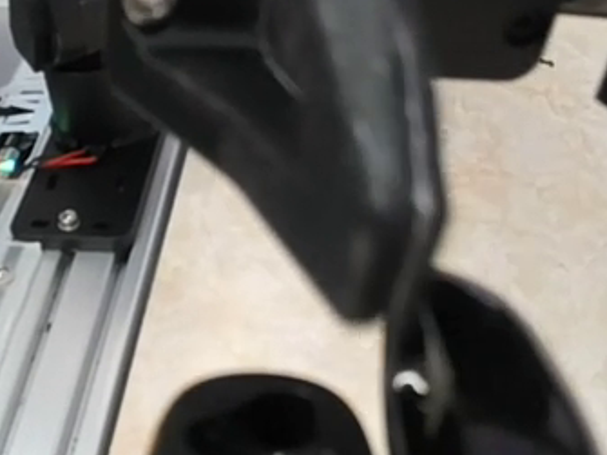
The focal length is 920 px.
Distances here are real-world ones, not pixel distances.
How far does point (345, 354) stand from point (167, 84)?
330 mm

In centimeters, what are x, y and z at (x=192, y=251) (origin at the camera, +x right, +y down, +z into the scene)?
(-5.8, 1.3, 48.4)

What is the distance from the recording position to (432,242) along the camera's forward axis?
0.214 feet

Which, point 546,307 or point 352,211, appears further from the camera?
point 546,307

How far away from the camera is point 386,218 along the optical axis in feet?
0.215

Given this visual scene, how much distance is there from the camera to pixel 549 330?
1.429ft

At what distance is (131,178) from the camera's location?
511 mm

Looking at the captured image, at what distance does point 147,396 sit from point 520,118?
0.283m

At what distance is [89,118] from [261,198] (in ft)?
1.443

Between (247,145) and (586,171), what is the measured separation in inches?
17.90

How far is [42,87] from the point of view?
0.598 meters

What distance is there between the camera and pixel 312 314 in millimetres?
449

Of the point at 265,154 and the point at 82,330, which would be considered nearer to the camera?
the point at 265,154

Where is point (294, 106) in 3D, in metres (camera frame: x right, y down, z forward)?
(-0.001, -0.013, 0.102)

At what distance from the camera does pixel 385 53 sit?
0.069 m

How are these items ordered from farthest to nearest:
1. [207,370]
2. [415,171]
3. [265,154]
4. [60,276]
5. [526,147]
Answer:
[526,147] → [60,276] → [207,370] → [265,154] → [415,171]

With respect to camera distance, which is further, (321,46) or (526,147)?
(526,147)

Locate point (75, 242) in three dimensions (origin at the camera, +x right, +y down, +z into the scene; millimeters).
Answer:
(-121, 8, 481)

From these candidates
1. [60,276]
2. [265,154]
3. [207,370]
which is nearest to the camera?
[265,154]

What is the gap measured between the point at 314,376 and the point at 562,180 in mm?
191

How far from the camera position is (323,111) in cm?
7.4

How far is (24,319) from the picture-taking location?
0.449 m

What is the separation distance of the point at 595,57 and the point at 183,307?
32.9 cm
